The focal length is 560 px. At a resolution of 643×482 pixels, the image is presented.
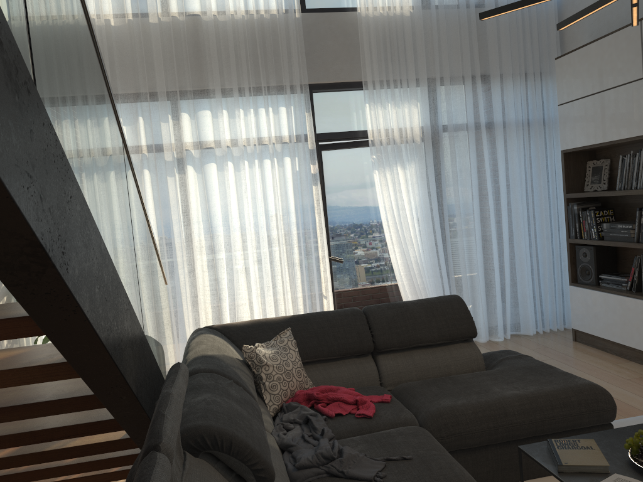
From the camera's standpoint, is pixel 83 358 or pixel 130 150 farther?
pixel 130 150

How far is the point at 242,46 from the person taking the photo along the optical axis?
4.64 m

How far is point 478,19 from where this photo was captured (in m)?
5.17

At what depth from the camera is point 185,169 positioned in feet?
15.1

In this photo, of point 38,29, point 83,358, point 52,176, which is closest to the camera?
point 52,176

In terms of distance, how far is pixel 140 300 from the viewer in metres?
2.19

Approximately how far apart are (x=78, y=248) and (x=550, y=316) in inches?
198

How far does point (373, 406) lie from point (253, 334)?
0.87 metres

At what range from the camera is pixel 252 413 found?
2.12 meters

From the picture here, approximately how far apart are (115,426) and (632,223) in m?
3.87

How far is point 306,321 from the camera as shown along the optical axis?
3287mm

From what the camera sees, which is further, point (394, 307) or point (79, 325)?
point (394, 307)

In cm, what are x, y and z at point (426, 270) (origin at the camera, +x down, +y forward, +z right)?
(26, 491, 93)

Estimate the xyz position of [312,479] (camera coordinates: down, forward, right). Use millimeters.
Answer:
(886, 2064, -34)

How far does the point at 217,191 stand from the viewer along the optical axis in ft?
15.6

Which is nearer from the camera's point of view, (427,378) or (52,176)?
(52,176)

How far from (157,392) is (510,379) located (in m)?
1.82

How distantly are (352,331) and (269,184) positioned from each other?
200 centimetres

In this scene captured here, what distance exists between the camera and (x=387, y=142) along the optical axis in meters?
4.89

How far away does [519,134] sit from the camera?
16.9 ft

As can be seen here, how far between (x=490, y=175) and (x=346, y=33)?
5.97 ft

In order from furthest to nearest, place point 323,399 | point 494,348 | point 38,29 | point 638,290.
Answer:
point 494,348, point 638,290, point 323,399, point 38,29

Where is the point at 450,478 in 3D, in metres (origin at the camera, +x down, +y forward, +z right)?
(0.83, 1.96, 0.45)
